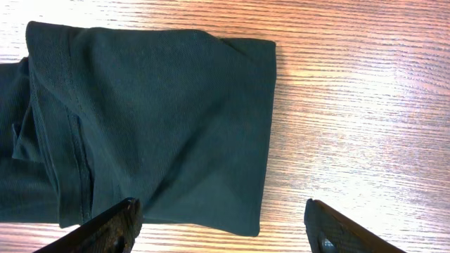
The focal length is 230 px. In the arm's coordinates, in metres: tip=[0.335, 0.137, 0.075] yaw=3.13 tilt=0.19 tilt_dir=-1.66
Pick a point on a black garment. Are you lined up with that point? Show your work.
Black garment: at (136, 113)
Spot straight below the gripper: (221, 146)
Offset right in the picture ≈ -0.063 m
Offset up in the picture ≈ 0.025 m
Picture right, in the arm's axes = (cos(yaw), sin(yaw)) = (cos(3.13), sin(3.13)) = (-1.000, 0.012)
Picture up, in the arm's axes = (-sin(yaw), cos(yaw)) = (-0.012, -1.000)
Move = offset right × picture right + offset up × picture up = -0.063 × (-1.000, 0.012) + 0.025 × (-0.012, -1.000) = (0.063, -0.026) m
Target = tip + move = (0.335, 0.137) + (0.063, -0.026) = (0.398, 0.111) m
Distance to move = √(0.063² + (-0.026)²) = 0.068 m
Lined up (within 0.02 m)? 0.068 ≥ 0.02, so no
